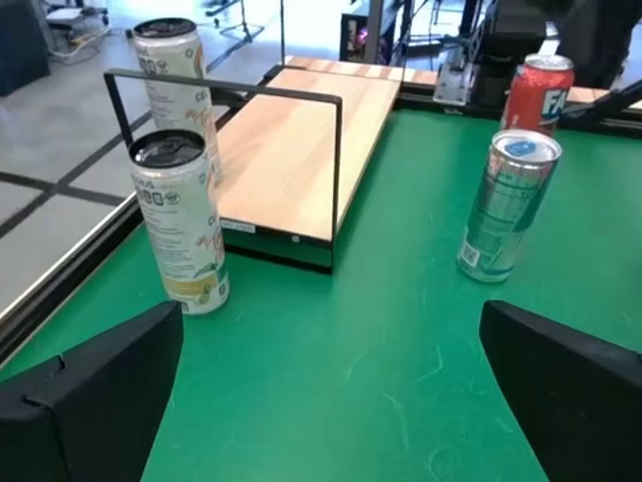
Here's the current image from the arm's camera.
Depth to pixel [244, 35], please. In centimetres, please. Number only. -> 299.2
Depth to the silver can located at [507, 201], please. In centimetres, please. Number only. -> 36.8
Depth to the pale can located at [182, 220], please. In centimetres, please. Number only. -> 30.9
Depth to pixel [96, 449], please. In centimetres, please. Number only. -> 6.6
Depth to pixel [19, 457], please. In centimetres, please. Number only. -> 4.9
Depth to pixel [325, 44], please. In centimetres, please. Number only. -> 280.3
